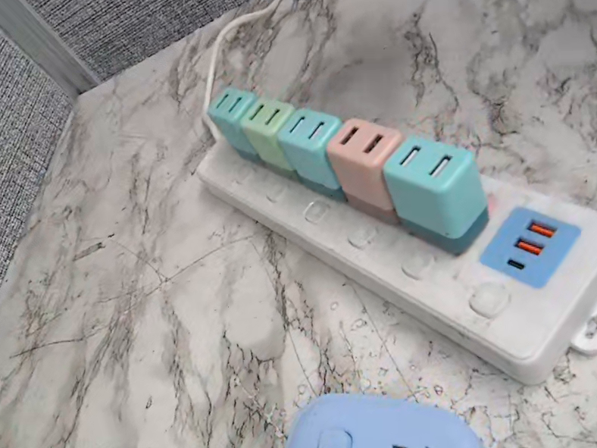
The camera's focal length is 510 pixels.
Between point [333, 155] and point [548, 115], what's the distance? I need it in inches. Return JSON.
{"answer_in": 5}
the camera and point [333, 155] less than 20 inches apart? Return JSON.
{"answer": true}
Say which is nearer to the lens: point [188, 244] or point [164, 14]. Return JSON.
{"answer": "point [188, 244]"}
